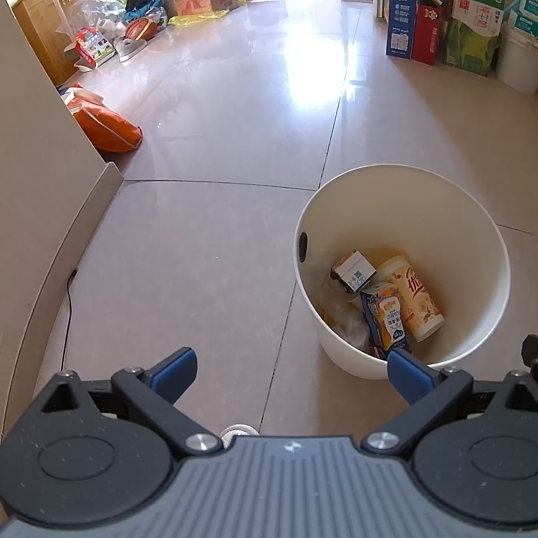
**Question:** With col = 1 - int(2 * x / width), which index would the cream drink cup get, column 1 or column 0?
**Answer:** column 0

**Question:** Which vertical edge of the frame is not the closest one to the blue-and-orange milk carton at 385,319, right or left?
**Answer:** left

